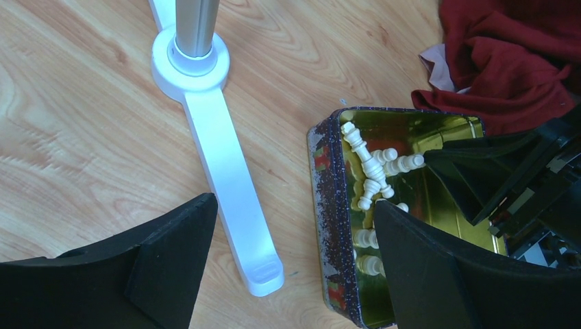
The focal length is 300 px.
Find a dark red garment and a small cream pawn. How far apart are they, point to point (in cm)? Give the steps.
Dark red garment: at (513, 39), depth ≈ 30.9 cm
Small cream pawn: at (372, 186), depth ≈ 27.4 cm
Gap in the image plane ≈ 22.2 cm
Depth gap = 30.9 - 27.4 = 3.5 cm
Total distance = √(gap in the image plane² + depth gap²) = √(22.2² + 3.5²) = 22.5 cm
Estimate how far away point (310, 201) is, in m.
0.270
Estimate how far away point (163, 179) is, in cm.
22.6
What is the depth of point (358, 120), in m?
0.276
